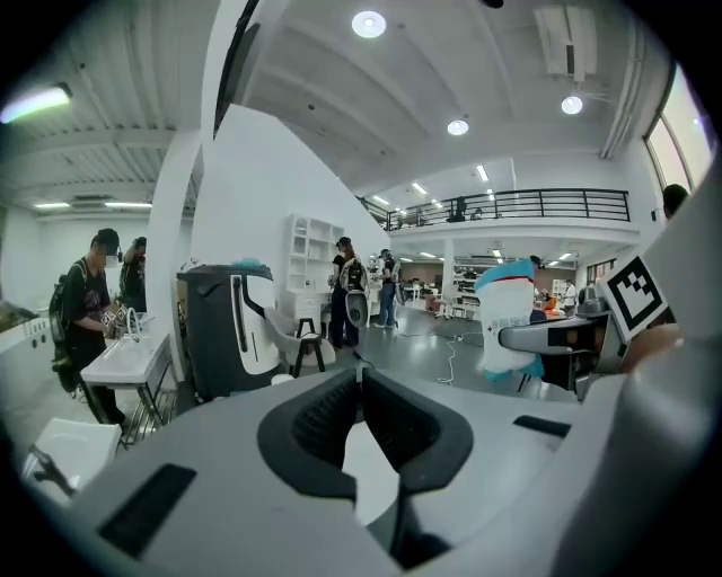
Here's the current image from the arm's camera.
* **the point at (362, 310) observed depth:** 2.33 m.
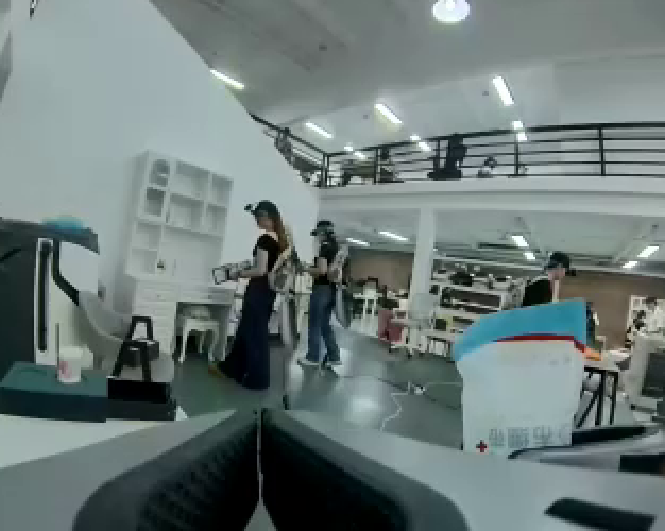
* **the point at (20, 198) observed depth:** 1.88 m.
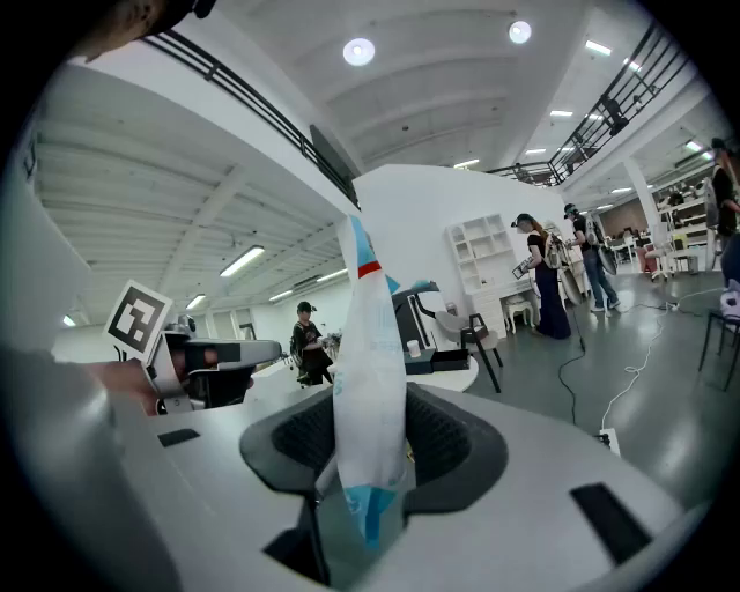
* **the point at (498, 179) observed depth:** 2.64 m.
